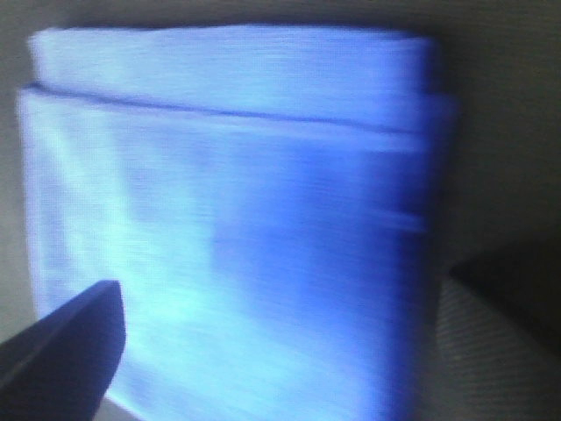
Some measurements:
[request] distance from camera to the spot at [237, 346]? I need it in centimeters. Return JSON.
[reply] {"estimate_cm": 14.7}
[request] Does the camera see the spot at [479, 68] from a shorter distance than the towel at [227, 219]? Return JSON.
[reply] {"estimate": true}
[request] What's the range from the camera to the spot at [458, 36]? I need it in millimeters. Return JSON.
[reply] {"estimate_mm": 87}
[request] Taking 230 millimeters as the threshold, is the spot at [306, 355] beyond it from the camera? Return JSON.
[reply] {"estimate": false}
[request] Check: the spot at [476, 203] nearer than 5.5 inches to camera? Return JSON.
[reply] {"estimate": true}
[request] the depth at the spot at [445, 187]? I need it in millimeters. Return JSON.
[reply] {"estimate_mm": 97}
